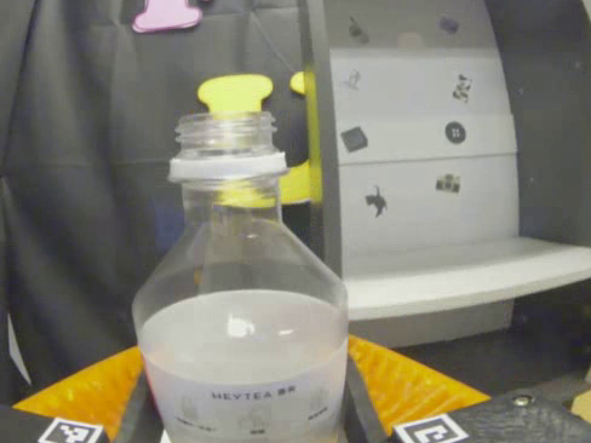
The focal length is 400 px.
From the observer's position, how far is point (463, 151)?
2.070 ft

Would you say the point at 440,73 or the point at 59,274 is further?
the point at 59,274

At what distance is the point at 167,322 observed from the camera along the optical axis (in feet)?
0.300

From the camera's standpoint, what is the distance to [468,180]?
63.6 cm

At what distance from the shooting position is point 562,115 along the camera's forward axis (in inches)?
18.37

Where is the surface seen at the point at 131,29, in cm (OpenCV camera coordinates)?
(-40.6, -52.9, 78.4)

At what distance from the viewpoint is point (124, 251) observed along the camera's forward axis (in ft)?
2.625

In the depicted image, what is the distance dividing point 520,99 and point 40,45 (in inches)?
44.78

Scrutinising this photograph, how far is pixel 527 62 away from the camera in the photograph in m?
0.527

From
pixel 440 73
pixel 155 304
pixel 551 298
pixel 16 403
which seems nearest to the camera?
pixel 155 304

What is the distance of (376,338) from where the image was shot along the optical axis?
0.636 m

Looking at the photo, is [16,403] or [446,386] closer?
[446,386]

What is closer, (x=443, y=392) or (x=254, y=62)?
(x=443, y=392)

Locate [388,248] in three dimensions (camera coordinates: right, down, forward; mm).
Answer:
(158, 57, 653)

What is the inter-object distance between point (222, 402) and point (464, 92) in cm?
69.8

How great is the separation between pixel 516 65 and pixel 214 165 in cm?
69.8

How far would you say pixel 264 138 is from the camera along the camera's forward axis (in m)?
0.097

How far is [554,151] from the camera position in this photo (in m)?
0.509

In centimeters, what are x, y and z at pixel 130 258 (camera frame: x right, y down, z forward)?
(-36.0, 10.5, 80.3)

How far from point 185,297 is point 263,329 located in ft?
0.069

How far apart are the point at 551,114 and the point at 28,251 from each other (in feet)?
3.646

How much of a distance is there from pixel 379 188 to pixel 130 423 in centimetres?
59.8

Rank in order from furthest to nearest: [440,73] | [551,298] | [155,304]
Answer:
[440,73] → [551,298] → [155,304]
